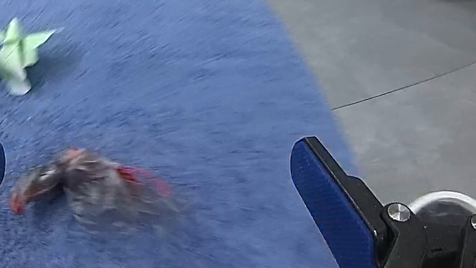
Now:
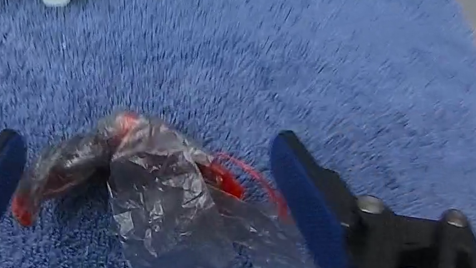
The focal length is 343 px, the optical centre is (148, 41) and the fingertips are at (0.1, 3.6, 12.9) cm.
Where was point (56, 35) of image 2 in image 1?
[22, 113]
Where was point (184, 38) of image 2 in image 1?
[106, 111]
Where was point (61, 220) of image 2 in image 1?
[37, 216]
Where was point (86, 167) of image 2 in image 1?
[52, 180]
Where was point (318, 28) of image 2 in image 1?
[192, 97]
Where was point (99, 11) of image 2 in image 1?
[49, 97]
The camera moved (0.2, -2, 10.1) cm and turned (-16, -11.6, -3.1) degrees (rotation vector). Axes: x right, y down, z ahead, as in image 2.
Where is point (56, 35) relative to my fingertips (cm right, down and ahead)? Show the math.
Same point in image 1: (22, 113)
Lens distortion: too large to triangulate
Depth by eye ≈ 18.3 cm
Right of the camera = (x - centre x) · depth / focal length = (56 - 148) · 18.3 / 343 = -4.9 cm
Down from the camera = (y - centre y) · depth / focal length = (35 - 41) · 18.3 / 343 = -0.3 cm
From the fingertips = (right, down, depth) - fingertips = (-4.9, -0.3, 18.3) - (0.1, 3.6, 12.9) = (-5.0, -3.9, 5.4) cm
Between the fingers? no
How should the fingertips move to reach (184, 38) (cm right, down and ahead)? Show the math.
Same point in image 1: (106, 111)
Lens distortion: too large to triangulate
Depth by eye ≈ 16.7 cm
Right of the camera = (x - centre x) · depth / focal length = (184 - 148) · 16.7 / 343 = 1.8 cm
Down from the camera = (y - centre y) · depth / focal length = (38 - 41) · 16.7 / 343 = -0.1 cm
From the fingertips = (right, down, depth) - fingertips = (1.8, -0.1, 16.7) - (0.1, 3.6, 12.9) = (1.7, -3.7, 3.8) cm
Between the fingers? no
